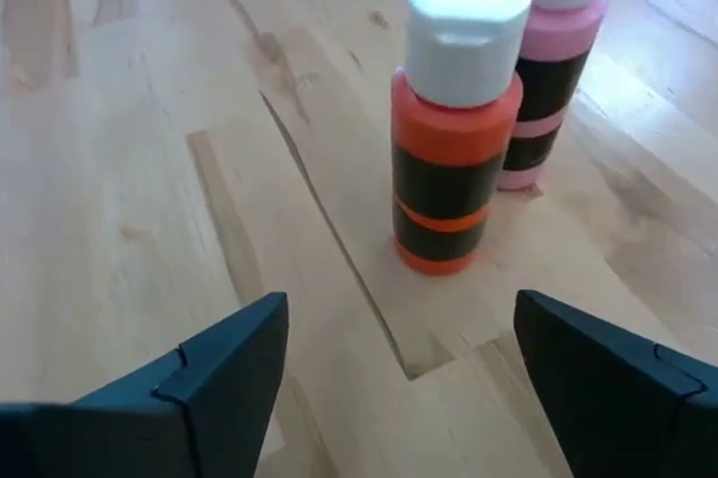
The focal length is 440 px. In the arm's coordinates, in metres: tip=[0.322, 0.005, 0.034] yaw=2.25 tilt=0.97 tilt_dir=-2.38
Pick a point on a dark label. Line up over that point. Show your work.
Dark label: at (551, 78)
Going straight down, the gripper lands at: (417, 371)
Offset right in the picture ~ 0.049 m
Offset up in the picture ~ 0.073 m
Picture right, in the arm's axes = (cos(yaw), sin(yaw)) = (cos(2.25), sin(2.25)) = (-0.628, 0.778)
Picture up, in the arm's axes = (-sin(yaw), cos(yaw)) = (-0.778, -0.628)
Move = offset right * picture right + offset up * picture up = 0.049 * (-0.628, 0.778) + 0.073 * (-0.778, -0.628) = (-0.088, -0.008) m
Goal = tip + move = (0.322, 0.005) + (-0.088, -0.008) = (0.234, -0.003) m
Distance to move = sqrt((-0.088)**2 + (-0.008)**2) = 0.088 m
Lined up to begin with (within 0.02 m)? 0.088 >= 0.02, so no
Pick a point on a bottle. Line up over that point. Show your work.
Bottle: at (455, 85)
Going straight down, the gripper lands at: (417, 371)
Offset right in the picture ~ 0.013 m
Offset up in the picture ~ 0.037 m
Picture right, in the arm's axes = (cos(yaw), sin(yaw)) = (cos(2.25), sin(2.25)) = (-0.628, 0.778)
Picture up, in the arm's axes = (-sin(yaw), cos(yaw)) = (-0.778, -0.628)
Move = offset right * picture right + offset up * picture up = 0.013 * (-0.628, 0.778) + 0.037 * (-0.778, -0.628) = (-0.037, -0.013) m
Goal = tip + move = (0.322, 0.005) + (-0.037, -0.013) = (0.285, -0.008) m
Distance to move = sqrt((-0.037)**2 + (-0.013)**2) = 0.039 m
Lined up to begin with (within 0.02 m)? 0.039 >= 0.02, so no
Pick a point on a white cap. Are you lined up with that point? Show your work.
White cap: at (464, 34)
Going straight down, the gripper lands at: (417, 371)
Offset right in the picture ~ 0.015 m
Offset up in the picture ~ 0.037 m
Picture right, in the arm's axes = (cos(yaw), sin(yaw)) = (cos(2.25), sin(2.25)) = (-0.628, 0.778)
Picture up, in the arm's axes = (-sin(yaw), cos(yaw)) = (-0.778, -0.628)
Move = offset right * picture right + offset up * picture up = 0.015 * (-0.628, 0.778) + 0.037 * (-0.778, -0.628) = (-0.038, -0.012) m
Goal = tip + move = (0.322, 0.005) + (-0.038, -0.012) = (0.284, -0.007) m
Distance to move = sqrt((-0.038)**2 + (-0.012)**2) = 0.040 m
Lined up (within 0.02 m)? 0.040 >= 0.02, so no
